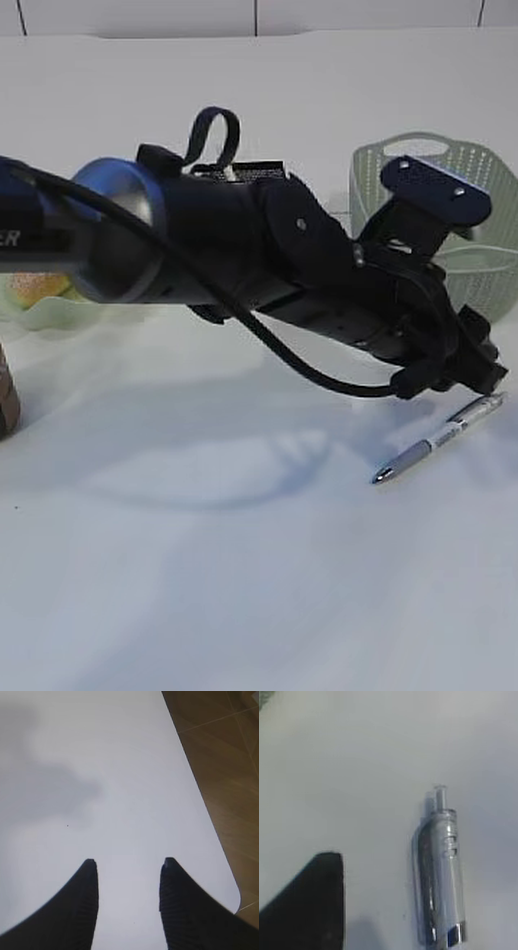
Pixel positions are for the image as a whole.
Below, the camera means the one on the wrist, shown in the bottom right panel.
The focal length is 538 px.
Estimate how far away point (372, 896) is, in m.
0.199
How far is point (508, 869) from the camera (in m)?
0.207
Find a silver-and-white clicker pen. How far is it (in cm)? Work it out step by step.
Position in the image: (442, 918)
Edge pixels: (416, 911), (463, 907)
Apparent span = √((463 − 416)² + (911 − 907)²) = 47 px
True span ≈ 1.8 cm
Depth = focal length × true span ÷ apparent span = 538 × 1.8 ÷ 47 = 20.6 cm
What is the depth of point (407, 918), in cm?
19.6
